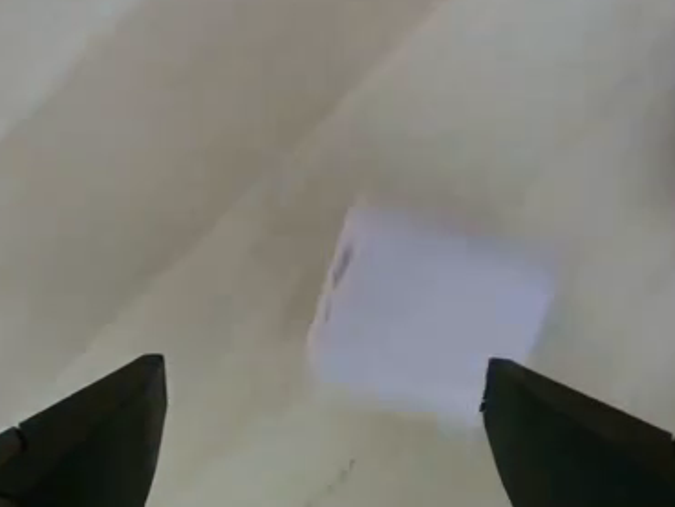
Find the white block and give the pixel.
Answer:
[427, 312]

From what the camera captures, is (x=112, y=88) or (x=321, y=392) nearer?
(x=112, y=88)

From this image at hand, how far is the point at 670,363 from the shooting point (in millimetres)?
168

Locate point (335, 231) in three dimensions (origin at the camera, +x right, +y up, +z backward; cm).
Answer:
(-0.1, 0.5, -14.8)

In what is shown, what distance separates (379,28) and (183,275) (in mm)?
75

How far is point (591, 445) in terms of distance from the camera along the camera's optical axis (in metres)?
0.079

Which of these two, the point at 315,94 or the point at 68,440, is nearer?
the point at 68,440

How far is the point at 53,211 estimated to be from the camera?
0.136 metres

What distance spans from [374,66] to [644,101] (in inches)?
2.62

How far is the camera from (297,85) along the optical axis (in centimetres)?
14.0

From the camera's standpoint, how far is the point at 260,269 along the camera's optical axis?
0.147 metres

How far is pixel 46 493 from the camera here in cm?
5.9

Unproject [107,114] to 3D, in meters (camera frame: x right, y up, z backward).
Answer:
(-0.054, 0.033, -0.134)

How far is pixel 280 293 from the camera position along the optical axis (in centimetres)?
14.8

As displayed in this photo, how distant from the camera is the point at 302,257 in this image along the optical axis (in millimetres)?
148

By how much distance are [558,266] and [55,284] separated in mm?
127

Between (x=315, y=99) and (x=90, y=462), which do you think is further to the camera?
(x=315, y=99)

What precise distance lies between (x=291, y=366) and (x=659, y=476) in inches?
3.82
